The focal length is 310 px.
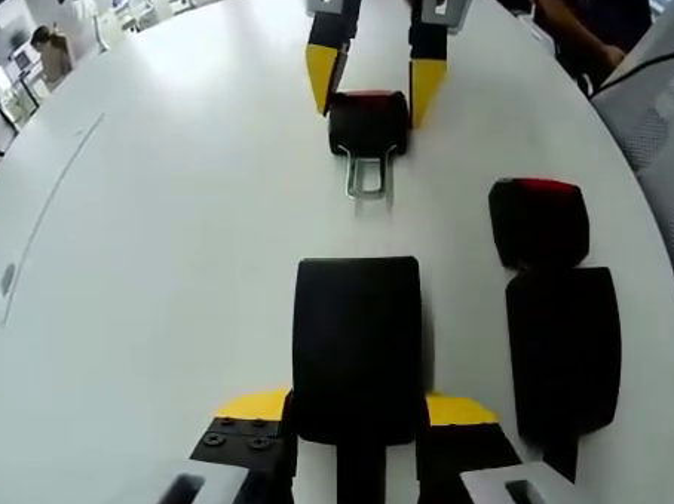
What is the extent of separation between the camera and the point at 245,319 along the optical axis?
149 mm

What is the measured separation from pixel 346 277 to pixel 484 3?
515 millimetres

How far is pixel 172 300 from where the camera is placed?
0.520 ft

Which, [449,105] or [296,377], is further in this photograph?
[449,105]

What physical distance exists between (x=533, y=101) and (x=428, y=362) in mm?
232

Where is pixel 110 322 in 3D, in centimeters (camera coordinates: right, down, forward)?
(-14.2, 4.5, 15.6)

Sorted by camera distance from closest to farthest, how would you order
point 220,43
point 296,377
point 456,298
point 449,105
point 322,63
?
point 296,377
point 456,298
point 322,63
point 449,105
point 220,43

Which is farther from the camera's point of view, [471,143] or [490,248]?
[471,143]

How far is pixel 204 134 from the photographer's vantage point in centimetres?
22.7

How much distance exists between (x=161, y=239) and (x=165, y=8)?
15.638 feet

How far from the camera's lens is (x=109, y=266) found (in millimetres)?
177

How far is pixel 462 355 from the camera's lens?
128mm

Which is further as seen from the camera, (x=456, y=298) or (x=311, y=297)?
(x=456, y=298)

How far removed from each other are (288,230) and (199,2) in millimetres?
4737

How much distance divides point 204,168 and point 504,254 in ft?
0.654

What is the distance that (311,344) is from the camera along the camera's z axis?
103mm

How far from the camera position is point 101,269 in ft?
0.579

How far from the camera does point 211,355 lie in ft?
0.466

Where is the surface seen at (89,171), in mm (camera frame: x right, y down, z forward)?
(-252, -78, 237)

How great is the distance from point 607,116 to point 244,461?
13.59 inches

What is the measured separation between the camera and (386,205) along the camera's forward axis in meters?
0.171

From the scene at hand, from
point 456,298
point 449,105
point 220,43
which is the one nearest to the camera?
point 456,298

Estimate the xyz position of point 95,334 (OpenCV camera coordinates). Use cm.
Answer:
(-15.5, 5.4, 15.3)
